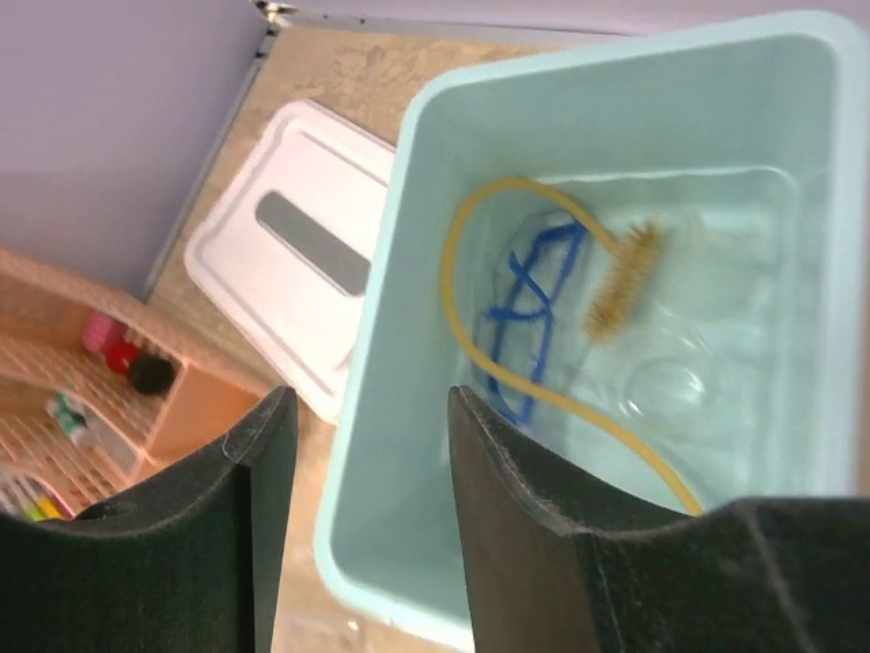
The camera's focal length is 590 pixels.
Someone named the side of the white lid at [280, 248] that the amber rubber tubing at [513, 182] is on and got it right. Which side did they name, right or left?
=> right
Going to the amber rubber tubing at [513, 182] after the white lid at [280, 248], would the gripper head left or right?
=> right
